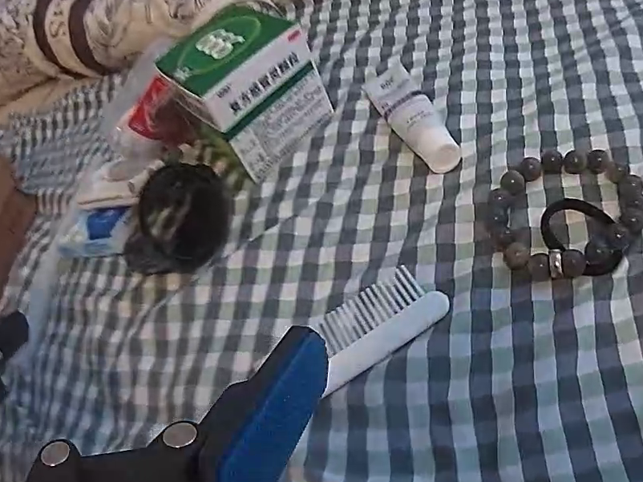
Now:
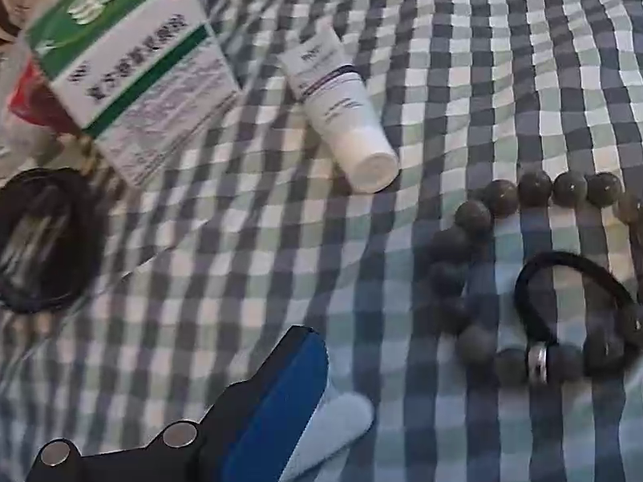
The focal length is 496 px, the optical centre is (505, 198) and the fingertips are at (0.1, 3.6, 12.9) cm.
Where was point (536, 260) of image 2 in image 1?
[554, 205]
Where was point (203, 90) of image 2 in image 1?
[308, 109]
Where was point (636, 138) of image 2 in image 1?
[620, 128]
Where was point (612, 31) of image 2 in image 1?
[604, 58]
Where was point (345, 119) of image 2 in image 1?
[422, 125]
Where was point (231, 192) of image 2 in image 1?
[337, 178]
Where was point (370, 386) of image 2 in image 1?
[447, 287]
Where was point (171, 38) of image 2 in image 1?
[288, 70]
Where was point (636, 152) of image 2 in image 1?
[620, 137]
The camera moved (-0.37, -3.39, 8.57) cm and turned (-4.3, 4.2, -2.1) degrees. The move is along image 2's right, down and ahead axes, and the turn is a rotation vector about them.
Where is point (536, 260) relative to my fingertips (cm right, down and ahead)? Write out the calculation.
Same point in image 1: (554, 205)
Lens distortion: small
Without the rotation = (554, 205) rotated by (4.3, -4.2, 2.1) degrees = (518, 169)
Parallax in y = 169 − 260 = -91 px
Pixels from centre = 169 − 198 = -29 px
Depth = (focal length × move down − pixels from centre × move ahead) ÷ parallax = (496 × (-3.39) − (-29) × 8.57) ÷ (-91) = (-1681.44 − (-248.53)) ÷ (-91) = -1432.91 ÷ (-91) = 15.7 cm
Right of the camera = (x − centre x) × depth ÷ focal length = (536 − 505) × 15.7 ÷ 496 = 1.0 cm
Down from the camera = (y − centre y) × depth ÷ focal length = (260 − 198) × 15.7 ÷ 496 = 2.0 cm
From the fingertips = (right, down, depth) − fingertips = (1.0, 2.0, 15.7) − (0.1, 3.6, 12.9) = (0.9, -1.6, 2.8) cm
Between the fingers? no
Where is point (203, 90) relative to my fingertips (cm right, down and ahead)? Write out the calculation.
Same point in image 1: (308, 109)
Lens distortion: too large to triangulate
Estimated depth ≈ 19.8 cm
Right of the camera ≈ -14.3 cm
Down from the camera ≈ -5.1 cm
From the fingertips = (right, down, depth) − fingertips = (-14.3, -5.1, 19.8) − (0.1, 3.6, 12.9) = (-14.4, -8.7, 6.9) cm
Between the fingers? no
